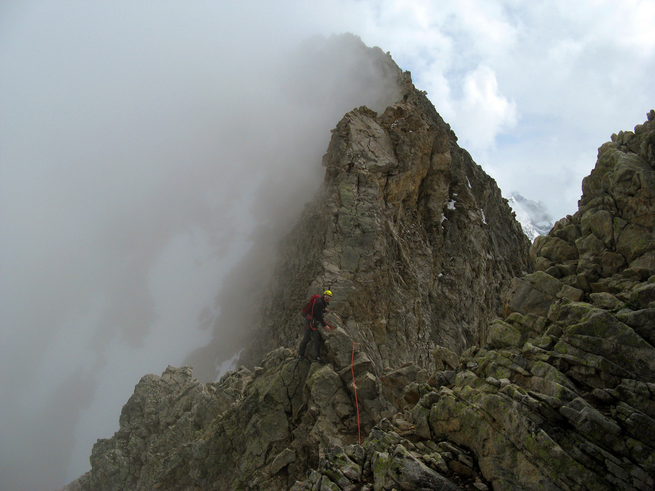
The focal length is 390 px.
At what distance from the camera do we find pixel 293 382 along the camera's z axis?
1811 cm

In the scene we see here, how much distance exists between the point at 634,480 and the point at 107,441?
3480cm

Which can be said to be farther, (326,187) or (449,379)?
(326,187)

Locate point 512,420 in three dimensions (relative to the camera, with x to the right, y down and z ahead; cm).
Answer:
(450, 426, 944)

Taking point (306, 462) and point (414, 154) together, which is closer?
point (306, 462)

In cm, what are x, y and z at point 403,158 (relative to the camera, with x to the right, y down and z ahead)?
(623, -715, 3197)

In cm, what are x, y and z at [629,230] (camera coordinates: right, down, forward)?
(925, -47, 1190)

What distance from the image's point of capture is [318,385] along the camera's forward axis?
16.6 metres

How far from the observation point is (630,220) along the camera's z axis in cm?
1209

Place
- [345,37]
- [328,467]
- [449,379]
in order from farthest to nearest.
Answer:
[345,37]
[449,379]
[328,467]

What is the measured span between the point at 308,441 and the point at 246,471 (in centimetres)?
365

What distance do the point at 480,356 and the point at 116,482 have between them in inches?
1115

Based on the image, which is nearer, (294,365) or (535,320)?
(535,320)

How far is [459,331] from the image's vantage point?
31375 millimetres

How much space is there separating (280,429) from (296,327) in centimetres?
1208

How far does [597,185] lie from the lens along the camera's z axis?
546 inches

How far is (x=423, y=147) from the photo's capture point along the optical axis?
33500mm

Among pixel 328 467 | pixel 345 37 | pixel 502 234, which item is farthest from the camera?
pixel 345 37

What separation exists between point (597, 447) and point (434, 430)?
4115mm

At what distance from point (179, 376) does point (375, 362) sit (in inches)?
766

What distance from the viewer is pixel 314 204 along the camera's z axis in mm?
35094

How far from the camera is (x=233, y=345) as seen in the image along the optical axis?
3925 centimetres

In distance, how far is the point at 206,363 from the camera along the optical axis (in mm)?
41031
